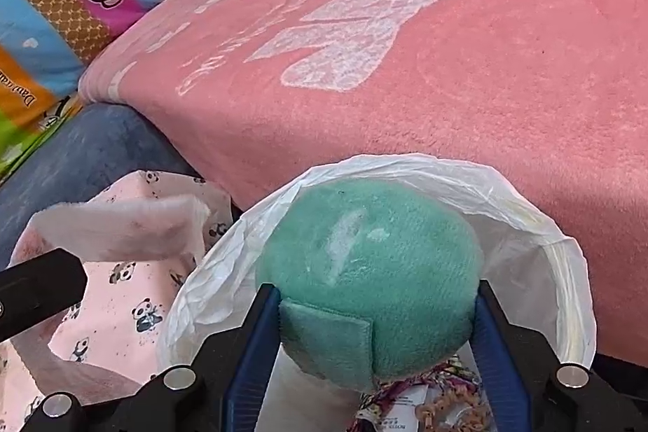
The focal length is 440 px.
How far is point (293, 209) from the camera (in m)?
0.130
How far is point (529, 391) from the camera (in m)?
0.074
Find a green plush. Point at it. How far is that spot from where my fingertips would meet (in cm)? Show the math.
Where the fingertips would meet: at (376, 307), depth: about 12.9 cm
Green plush: at (375, 267), depth: about 10.7 cm
Forward = object depth - fingertip depth = 10.7 - 12.9 = -2.2 cm
Right of the fingertips: about 0.0 cm
Down from the fingertips: about -1.6 cm
Distance = sqrt(forward^2 + right^2 + down^2) = sqrt((-2.2)^2 + 0.0^2 + (-1.6)^2) = 2.7 cm
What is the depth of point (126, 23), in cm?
101.9
